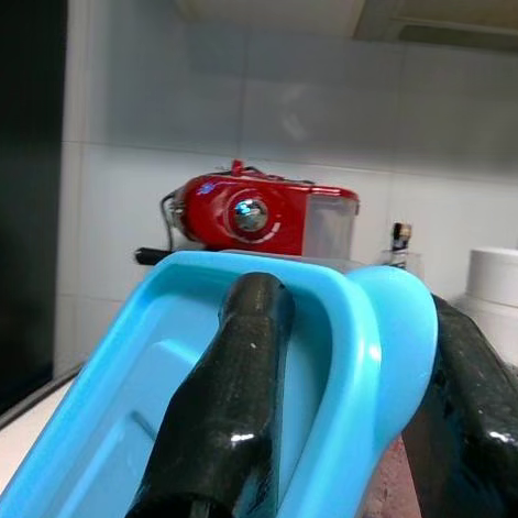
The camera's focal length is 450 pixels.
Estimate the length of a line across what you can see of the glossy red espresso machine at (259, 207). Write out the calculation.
Physical size: about 30.8 cm
Opposite edges: (161, 202), (356, 213)
Apparent size = sqrt((356 - 161)^2 + (213 - 202)^2) = 195 px
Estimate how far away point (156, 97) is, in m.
0.830
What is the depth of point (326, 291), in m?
0.092
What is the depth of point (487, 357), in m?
0.070
